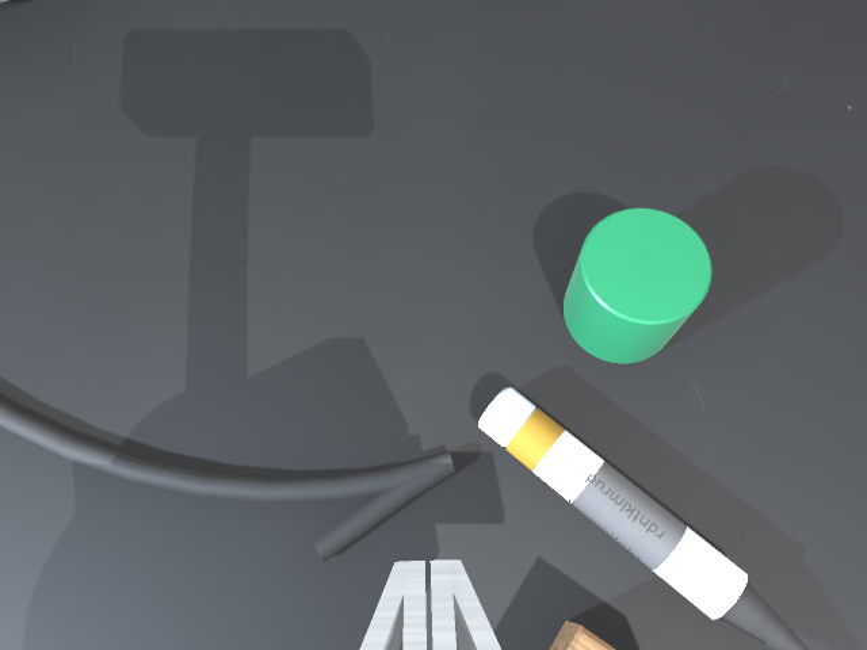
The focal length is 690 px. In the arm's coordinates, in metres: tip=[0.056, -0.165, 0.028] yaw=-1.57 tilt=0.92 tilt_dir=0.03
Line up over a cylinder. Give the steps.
Cylinder: at (636, 285)
Going straight down, the gripper lands at: (442, 581)
Error right in the picture ≈ 0.054 m
Error up in the picture ≈ 0.073 m
Picture right, in the arm's axes = (cos(yaw), sin(yaw)) = (cos(-1.57), sin(-1.57)) = (0.001, -1.000)
Picture up, in the arm's axes = (-sin(yaw), cos(yaw)) = (1.000, 0.001)
Move = error right × picture right + error up × picture up = 0.054 × (0.001, -1.000) + 0.073 × (1.000, 0.001) = (0.073, -0.054) m
Goal = tip + move = (0.056, -0.165) + (0.073, -0.054) = (0.129, -0.219) m
Distance to move = √(0.073² + (-0.054)²) = 0.091 m
Lined up before the move (within 0.02 m)? 0.091 ≥ 0.02, so no
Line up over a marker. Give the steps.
Marker: at (634, 519)
Going straight down, the gripper lands at: (442, 581)
Error right in the picture ≈ 0.051 m
Error up in the picture ≈ 0.014 m
Picture right, in the arm's axes = (cos(yaw), sin(yaw)) = (cos(-1.57), sin(-1.57)) = (0.001, -1.000)
Picture up, in the arm's axes = (-sin(yaw), cos(yaw)) = (1.000, 0.001)
Move = error right × picture right + error up × picture up = 0.051 × (0.001, -1.000) + 0.014 × (1.000, 0.001) = (0.014, -0.051) m
Goal = tip + move = (0.056, -0.165) + (0.014, -0.051) = (0.070, -0.216) m
Distance to move = √(0.014² + (-0.051)²) = 0.053 m
Lined up before the move (within 0.02 m)? 0.053 ≥ 0.02, so no
